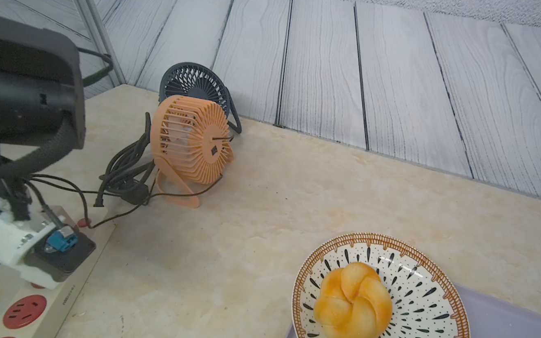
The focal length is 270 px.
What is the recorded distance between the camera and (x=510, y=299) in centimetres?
30.0

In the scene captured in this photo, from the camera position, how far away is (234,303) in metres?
0.338

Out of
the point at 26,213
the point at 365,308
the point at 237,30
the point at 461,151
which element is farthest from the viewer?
the point at 237,30

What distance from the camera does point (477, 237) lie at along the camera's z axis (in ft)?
1.238

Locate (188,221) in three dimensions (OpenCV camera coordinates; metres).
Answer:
(-0.123, 0.078, 0.447)

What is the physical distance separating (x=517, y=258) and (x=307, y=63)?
50.2 centimetres

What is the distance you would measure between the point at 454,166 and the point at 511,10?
0.248m

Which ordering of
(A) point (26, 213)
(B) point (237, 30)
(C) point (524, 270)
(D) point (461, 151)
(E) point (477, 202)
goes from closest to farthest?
1. (A) point (26, 213)
2. (C) point (524, 270)
3. (E) point (477, 202)
4. (D) point (461, 151)
5. (B) point (237, 30)

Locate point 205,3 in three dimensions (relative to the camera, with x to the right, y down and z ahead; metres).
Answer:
(-0.132, -0.329, 0.673)

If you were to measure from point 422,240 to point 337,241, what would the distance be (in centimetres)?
14.7

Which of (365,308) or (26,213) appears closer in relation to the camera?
(26,213)

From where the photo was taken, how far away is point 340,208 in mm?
443

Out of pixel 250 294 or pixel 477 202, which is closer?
pixel 250 294

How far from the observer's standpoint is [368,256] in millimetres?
346

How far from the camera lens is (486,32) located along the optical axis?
1.364 ft

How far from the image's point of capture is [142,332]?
32.7 centimetres

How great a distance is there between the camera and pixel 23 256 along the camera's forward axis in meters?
0.225

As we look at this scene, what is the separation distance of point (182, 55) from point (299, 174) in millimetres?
453

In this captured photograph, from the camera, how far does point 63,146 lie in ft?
0.702

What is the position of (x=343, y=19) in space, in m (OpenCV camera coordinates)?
(0.140, -0.255, 0.527)

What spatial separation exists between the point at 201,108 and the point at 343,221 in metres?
0.269

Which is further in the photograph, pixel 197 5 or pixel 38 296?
pixel 197 5

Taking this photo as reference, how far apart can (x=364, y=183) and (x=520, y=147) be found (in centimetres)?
28.7
